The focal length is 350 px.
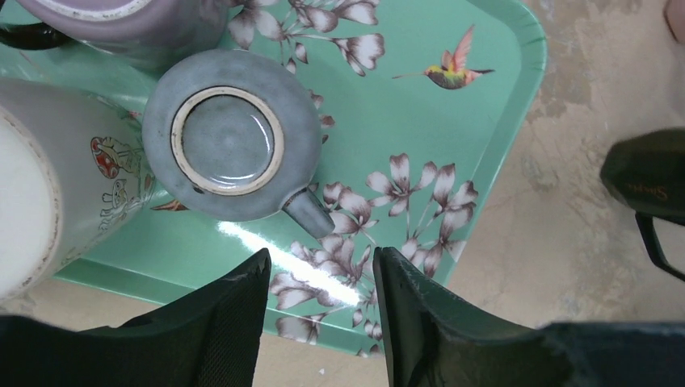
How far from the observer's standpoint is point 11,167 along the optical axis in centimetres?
13.5

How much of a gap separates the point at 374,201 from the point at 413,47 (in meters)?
0.121

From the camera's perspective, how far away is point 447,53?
26.8cm

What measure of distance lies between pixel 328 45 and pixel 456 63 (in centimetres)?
10.2

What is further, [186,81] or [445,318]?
[186,81]

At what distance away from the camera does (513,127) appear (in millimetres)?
278

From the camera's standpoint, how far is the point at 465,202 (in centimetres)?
29.4

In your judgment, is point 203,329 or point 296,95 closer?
point 203,329

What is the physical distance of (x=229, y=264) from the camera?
27.3cm

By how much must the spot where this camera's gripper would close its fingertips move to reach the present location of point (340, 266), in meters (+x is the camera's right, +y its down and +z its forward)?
(0.002, 0.033, 0.141)

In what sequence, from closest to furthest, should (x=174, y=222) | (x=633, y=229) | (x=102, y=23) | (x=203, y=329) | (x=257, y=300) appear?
(x=203, y=329) < (x=257, y=300) < (x=102, y=23) < (x=174, y=222) < (x=633, y=229)

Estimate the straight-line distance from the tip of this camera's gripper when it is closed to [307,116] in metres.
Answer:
0.077

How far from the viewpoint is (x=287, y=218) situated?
272 mm

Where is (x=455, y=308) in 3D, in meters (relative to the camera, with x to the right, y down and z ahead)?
(0.026, 0.027, 0.084)

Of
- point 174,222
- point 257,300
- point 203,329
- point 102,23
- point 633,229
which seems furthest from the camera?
point 633,229

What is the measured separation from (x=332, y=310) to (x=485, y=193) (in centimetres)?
16.2

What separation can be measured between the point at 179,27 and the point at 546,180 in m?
0.308

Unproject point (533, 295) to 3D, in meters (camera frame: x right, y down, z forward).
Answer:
(0.183, 0.097, 0.339)

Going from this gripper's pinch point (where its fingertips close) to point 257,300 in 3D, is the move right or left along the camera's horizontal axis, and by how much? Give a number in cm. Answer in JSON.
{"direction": "left", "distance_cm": 2.3}

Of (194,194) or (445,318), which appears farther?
(194,194)

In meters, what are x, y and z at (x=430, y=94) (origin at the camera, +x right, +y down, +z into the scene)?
(0.065, -0.080, 0.272)

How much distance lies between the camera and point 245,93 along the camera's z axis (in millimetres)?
164

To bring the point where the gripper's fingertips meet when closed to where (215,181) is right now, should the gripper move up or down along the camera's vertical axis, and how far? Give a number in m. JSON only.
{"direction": "up", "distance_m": 0.032}

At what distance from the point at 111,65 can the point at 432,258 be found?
280mm

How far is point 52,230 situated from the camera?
0.143 metres

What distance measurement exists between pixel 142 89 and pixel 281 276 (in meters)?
0.169

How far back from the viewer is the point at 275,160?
0.572ft
